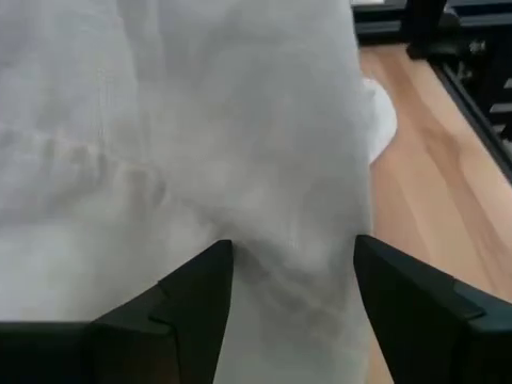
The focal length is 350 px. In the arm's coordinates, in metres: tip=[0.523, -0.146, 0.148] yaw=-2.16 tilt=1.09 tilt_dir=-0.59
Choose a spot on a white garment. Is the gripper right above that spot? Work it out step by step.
White garment: pixel (59, 201)
Where the gripper would land: (279, 378)
Offset right in the image: about -0.124 m
Offset up in the image: about 0.068 m
Image right, in the arm's axes = (cos(yaw), sin(yaw)) = (cos(-2.16), sin(-2.16)) = (-0.556, -0.831)
Image up, in the arm's axes = (-sin(yaw), cos(yaw)) = (0.831, -0.556)
Move = offset right * image right + offset up * image up = -0.124 * (-0.556, -0.831) + 0.068 * (0.831, -0.556) = (0.125, 0.065) m
Goal = tip + move = (0.523, -0.146) + (0.125, 0.065) = (0.648, -0.081) m
Distance to move = sqrt(0.125^2 + 0.065^2) = 0.141 m
Lined up (within 0.02 m)? 0.141 >= 0.02, so no
